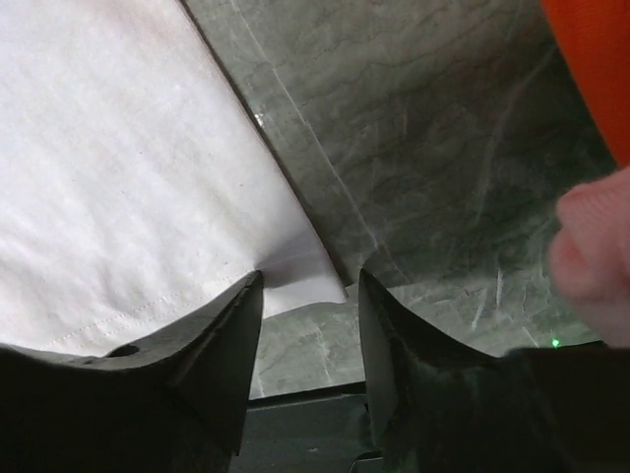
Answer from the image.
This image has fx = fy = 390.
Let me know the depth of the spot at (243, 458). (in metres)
approx. 0.263 m
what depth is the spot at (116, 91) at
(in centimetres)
approx. 11.3 cm
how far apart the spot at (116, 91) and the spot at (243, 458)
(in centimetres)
approx. 24.6 cm
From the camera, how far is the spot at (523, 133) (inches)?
approx. 4.3 in
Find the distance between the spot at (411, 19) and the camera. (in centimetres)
approx. 9.4 cm
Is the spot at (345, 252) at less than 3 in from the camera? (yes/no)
no
